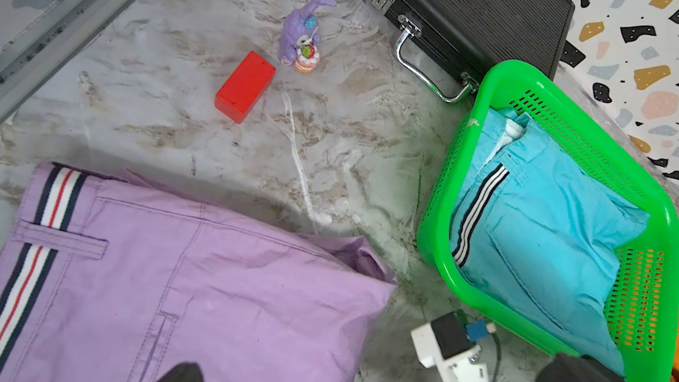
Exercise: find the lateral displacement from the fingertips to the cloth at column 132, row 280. Looks like 186 millimeters to the left.
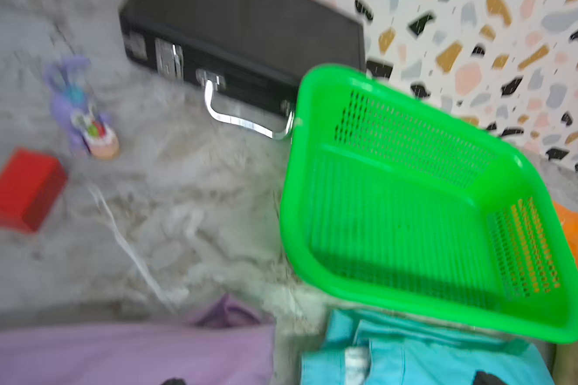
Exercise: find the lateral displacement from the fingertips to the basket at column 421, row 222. Looks like 126 millimeters to the right.
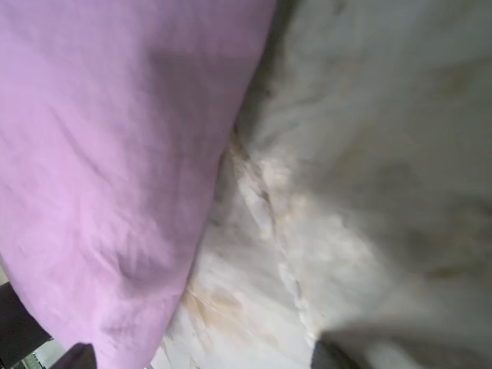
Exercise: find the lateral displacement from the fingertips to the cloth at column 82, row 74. Looks like 29 millimeters to the left.
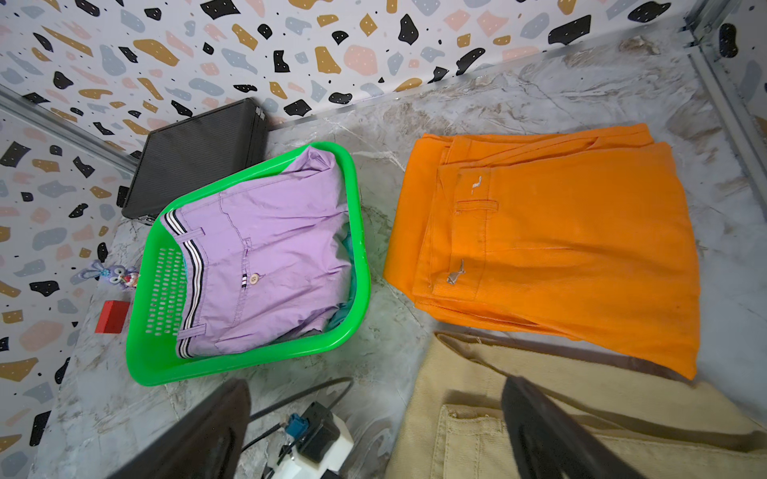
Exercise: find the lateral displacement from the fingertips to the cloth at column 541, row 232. Looks like 187 millimeters to the right.
